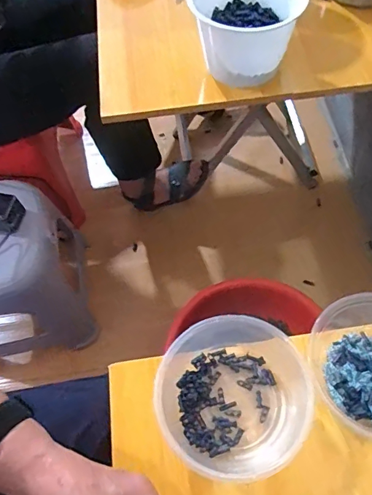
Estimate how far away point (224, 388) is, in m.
0.404
